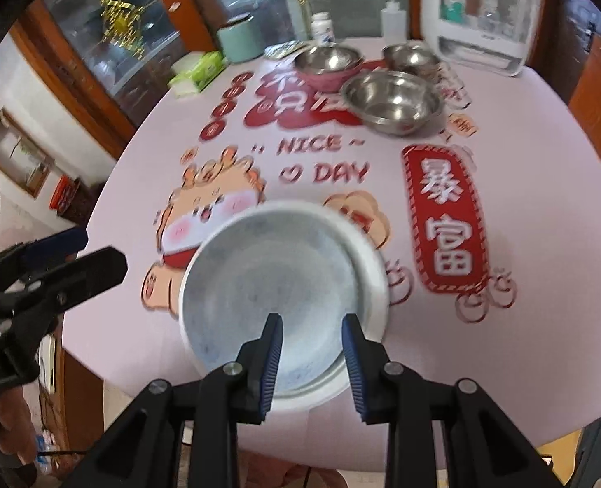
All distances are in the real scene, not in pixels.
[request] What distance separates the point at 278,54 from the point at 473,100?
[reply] 485 millimeters
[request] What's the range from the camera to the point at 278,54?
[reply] 524 millimeters
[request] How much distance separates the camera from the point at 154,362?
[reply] 263 millimeters
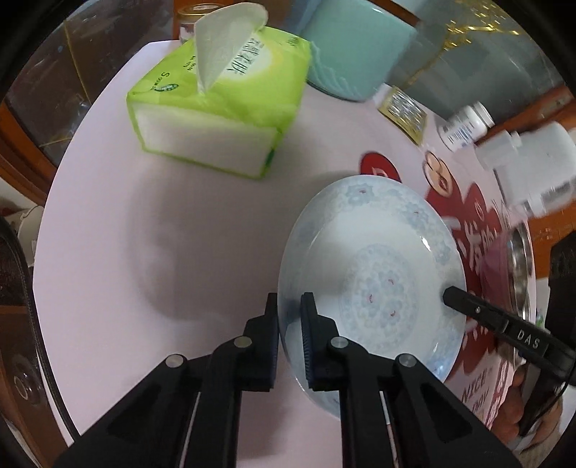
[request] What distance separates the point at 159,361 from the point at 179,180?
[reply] 116 millimeters
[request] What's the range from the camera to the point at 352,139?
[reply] 186 millimeters
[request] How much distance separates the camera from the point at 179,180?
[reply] 131 millimeters
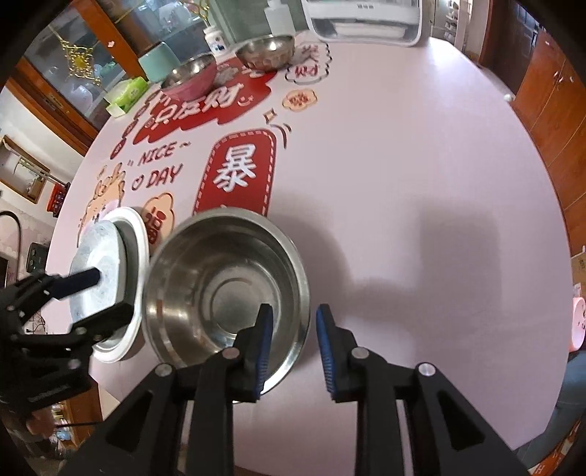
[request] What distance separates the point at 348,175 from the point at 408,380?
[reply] 200 millimeters
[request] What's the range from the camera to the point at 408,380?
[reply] 62 millimeters
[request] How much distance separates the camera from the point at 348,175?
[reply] 217 millimeters
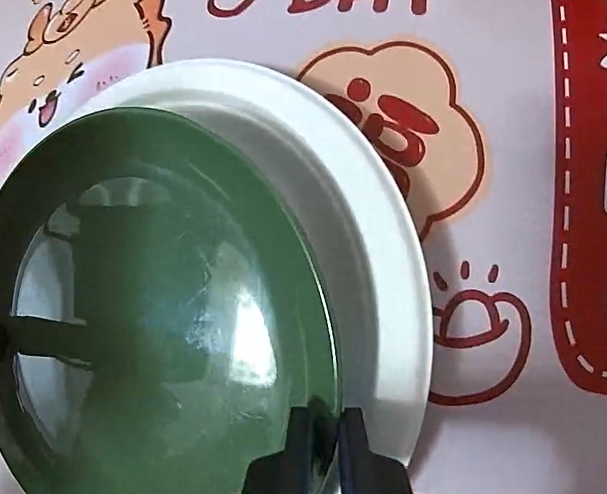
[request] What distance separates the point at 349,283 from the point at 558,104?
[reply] 106 millimeters
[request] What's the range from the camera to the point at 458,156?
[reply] 149 millimeters
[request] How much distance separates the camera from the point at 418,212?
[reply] 150 millimeters
